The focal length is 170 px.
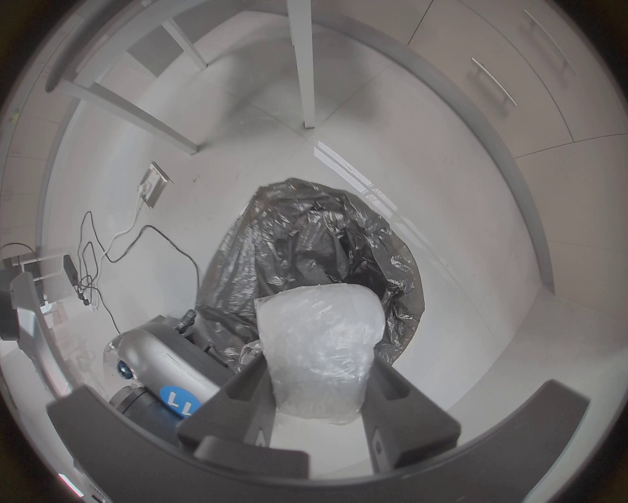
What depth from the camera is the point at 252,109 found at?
369mm

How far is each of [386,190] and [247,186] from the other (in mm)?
352

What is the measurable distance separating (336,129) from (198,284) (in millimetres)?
570

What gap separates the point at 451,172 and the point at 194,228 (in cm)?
76.3

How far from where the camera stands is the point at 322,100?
0.37 meters

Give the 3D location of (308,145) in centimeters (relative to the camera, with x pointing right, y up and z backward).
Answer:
(-1.2, 26.7, -38.6)

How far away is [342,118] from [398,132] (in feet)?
0.52

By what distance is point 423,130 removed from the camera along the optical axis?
377mm

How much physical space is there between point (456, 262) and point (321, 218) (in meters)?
0.51

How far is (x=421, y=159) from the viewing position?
0.39 meters

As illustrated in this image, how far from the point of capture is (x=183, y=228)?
407 millimetres

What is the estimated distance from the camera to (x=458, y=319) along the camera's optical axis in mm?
447

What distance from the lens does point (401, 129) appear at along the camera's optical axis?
378 mm

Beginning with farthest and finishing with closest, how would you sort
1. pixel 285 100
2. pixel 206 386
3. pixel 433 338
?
1. pixel 433 338
2. pixel 285 100
3. pixel 206 386

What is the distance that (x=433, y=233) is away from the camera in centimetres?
41.2

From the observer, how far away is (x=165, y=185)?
39.0cm

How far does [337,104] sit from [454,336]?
83.2cm

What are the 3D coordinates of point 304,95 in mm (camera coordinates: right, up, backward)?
(-19, 305, -260)

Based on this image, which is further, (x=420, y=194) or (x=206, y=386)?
(x=420, y=194)

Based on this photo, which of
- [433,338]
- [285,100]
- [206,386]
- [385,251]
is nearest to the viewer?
[385,251]

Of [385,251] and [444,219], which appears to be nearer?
[385,251]

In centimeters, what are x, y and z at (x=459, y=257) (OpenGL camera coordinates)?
(44.6, -1.9, -42.0)

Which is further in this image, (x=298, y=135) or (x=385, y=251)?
(x=298, y=135)
